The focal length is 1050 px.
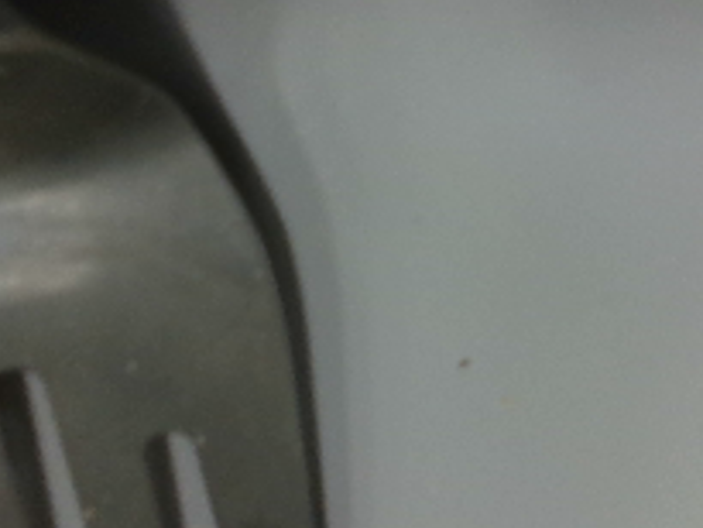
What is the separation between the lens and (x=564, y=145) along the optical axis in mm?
83

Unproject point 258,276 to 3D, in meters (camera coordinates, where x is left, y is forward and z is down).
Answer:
(0.007, 0.081, 0.001)

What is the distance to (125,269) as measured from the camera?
80 mm

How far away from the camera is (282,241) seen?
0.08m

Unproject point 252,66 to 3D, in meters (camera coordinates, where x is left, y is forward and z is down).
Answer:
(0.007, 0.078, -0.015)

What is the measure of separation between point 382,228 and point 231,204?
0.043 feet

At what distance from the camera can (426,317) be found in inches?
3.50

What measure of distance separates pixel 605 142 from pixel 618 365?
0.02 meters

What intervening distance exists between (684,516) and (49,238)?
2.54 inches

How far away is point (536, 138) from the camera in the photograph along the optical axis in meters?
0.08

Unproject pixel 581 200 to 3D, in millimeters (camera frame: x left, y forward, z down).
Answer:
(-19, 86, -5)

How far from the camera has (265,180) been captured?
8.1 cm

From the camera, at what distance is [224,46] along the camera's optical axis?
77mm

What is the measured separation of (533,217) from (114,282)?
0.03m

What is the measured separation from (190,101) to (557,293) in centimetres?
3.5

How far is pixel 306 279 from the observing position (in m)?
0.08

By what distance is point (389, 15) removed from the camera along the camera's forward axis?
0.254ft

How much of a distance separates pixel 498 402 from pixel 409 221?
2.0cm
